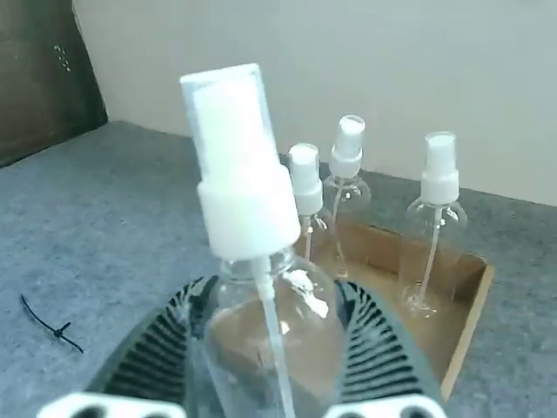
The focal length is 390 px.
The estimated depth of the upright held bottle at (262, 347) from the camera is 10.4 centimetres.
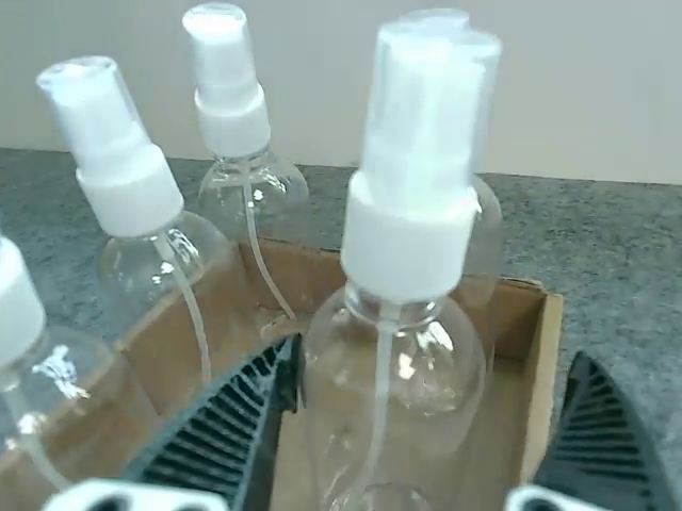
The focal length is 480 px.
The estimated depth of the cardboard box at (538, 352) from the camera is 16.0 centimetres.
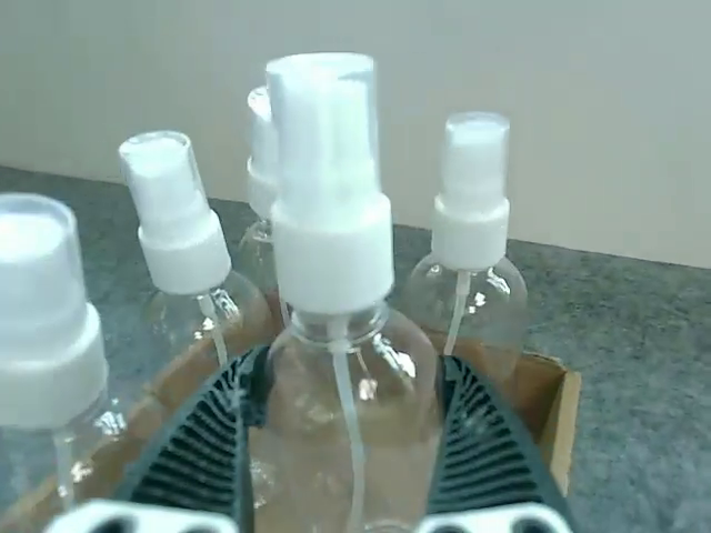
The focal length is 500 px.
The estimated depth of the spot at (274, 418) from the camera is 10.7 centimetres.
